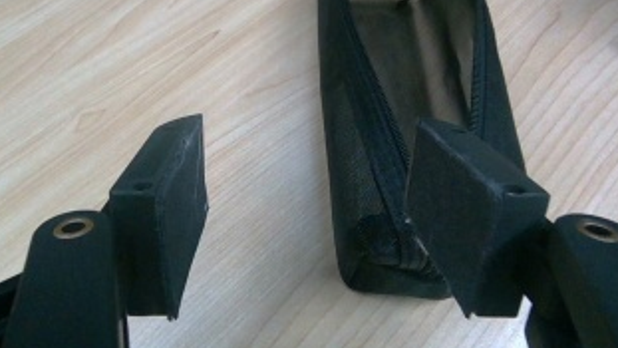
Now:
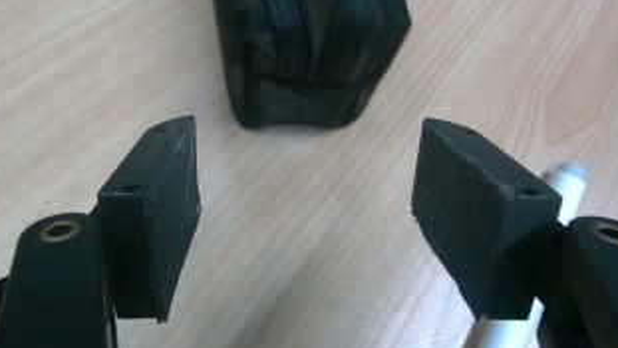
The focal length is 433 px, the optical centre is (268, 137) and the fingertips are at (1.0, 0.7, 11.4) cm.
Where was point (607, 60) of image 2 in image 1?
out of view
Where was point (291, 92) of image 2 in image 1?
[405, 277]
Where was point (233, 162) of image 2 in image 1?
[337, 326]
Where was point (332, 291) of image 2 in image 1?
out of view
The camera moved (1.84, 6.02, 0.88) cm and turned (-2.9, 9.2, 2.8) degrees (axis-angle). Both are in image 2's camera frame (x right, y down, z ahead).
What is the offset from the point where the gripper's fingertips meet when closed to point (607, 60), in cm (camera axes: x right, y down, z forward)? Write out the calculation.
Match in image 1: out of view, so can't triangulate
Estimated depth ≈ 21.9 cm
Right of the camera ≈ 17.3 cm
Down from the camera ≈ -3.9 cm
From the fingertips = (right, down, depth) − fingertips = (17.3, -3.9, 21.9) − (1.0, 0.7, 11.4) = (16.3, -4.6, 10.5) cm
Between the fingers? no
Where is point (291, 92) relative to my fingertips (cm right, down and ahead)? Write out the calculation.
Match in image 1: (405, 277)
Lens distortion: small
With the camera's turn undone = (405, 277) rotated by (2.9, -9.2, -2.8) degrees = (336, 244)
Disparity in y = 244 − 92 = 152 px
Pixels from centre = 244 − 137 = 107 px
Depth = (focal length × move down − pixels from centre × move ahead) / disparity = (433 × 6.02 − 107 × 0.88) / 152 = (2606.66 − 94.16) / 152 = 2512.5 / 152 = 16.5 cm
Right of the camera = (x − centre x) × depth / focal length = (291 − 268) × 16.5 / 433 = 0.9 cm
Down from the camera = (y − centre y) × depth / focal length = (92 − 137) × 16.5 / 433 = -1.7 cm
From the fingertips = (right, down, depth) − fingertips = (0.9, -1.7, 16.5) − (1.0, 0.7, 11.4) = (-0.1, -2.4, 5.1) cm
Between the fingers? no
